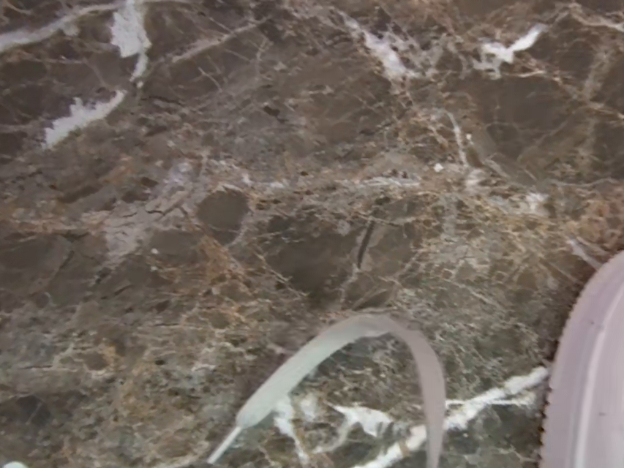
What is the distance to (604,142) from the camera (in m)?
0.178

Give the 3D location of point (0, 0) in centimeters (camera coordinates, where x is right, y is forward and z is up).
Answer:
(-9.4, 19.6, 6.8)

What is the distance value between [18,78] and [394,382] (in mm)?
155

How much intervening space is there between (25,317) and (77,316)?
0.049 ft

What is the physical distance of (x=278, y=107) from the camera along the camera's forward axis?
188 millimetres

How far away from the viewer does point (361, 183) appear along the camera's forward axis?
0.600 ft

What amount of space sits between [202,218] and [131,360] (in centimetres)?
5.0

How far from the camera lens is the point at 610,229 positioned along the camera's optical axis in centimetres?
17.4

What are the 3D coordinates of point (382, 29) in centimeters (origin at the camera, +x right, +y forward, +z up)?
(2.8, 18.8, 7.0)

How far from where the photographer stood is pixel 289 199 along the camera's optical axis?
0.184 m

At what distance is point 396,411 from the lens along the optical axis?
0.174m

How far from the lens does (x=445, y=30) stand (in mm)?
186

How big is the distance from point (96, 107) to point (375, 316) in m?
0.113

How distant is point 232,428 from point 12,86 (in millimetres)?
126

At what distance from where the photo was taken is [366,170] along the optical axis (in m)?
0.183

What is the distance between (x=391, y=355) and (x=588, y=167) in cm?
10.4

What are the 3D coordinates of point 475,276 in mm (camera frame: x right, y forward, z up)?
(62, 177, -15)

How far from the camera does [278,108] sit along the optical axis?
188 millimetres
